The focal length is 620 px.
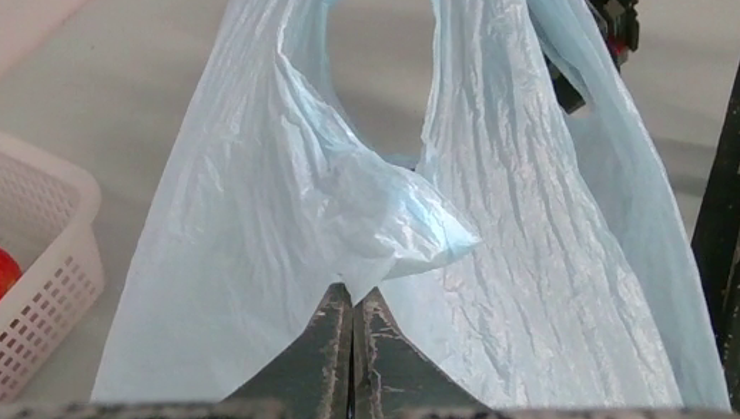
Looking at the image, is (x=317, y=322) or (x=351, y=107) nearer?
(x=317, y=322)

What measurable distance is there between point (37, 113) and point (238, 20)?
0.509m

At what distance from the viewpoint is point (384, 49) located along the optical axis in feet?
2.034

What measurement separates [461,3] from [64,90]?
0.556 metres

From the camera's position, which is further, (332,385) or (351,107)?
(351,107)

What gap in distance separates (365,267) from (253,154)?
0.201ft

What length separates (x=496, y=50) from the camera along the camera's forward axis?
0.219m

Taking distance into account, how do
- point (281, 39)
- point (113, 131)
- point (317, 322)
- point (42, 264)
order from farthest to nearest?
1. point (113, 131)
2. point (42, 264)
3. point (281, 39)
4. point (317, 322)

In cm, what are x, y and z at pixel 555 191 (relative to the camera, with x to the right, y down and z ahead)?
(6.3, -0.6, 21.0)

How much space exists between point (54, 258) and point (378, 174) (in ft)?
1.000

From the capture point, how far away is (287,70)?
19.5 centimetres

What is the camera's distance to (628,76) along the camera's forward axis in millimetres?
563

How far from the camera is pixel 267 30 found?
20.9cm

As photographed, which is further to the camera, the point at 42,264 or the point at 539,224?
the point at 42,264

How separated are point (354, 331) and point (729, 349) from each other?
0.380 metres

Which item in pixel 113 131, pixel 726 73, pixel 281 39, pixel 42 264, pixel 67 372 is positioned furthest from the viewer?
pixel 113 131

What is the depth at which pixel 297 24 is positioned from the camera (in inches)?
8.29

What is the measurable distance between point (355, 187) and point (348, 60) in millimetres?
475

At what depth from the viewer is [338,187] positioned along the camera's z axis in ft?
0.546

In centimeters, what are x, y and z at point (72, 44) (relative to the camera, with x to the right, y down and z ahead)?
(-33.9, -18.7, 69.4)

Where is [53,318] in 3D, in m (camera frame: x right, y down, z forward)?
(-0.225, 0.078, 0.430)

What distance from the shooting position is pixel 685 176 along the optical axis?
0.493 m

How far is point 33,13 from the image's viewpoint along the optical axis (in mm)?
693
